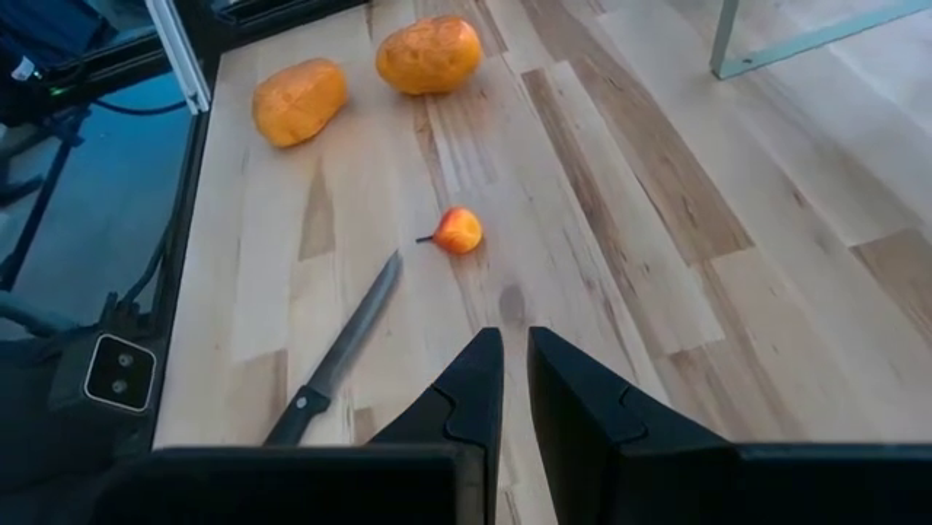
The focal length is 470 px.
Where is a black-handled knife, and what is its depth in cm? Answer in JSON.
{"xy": [309, 403], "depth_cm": 28.6}
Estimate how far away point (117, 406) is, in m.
0.288
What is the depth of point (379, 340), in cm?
31.0
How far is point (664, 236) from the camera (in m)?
0.305
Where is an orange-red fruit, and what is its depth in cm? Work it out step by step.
Position in the image: (457, 235)
Edge pixels: (449, 251), (471, 211)
Apparent size = √((471 - 449)² + (251 - 211)²) = 46 px
Actual size ≈ 3.1 cm
Distance = focal length × actual size / apparent size = 470 × 3.1 / 46 = 31.7 cm
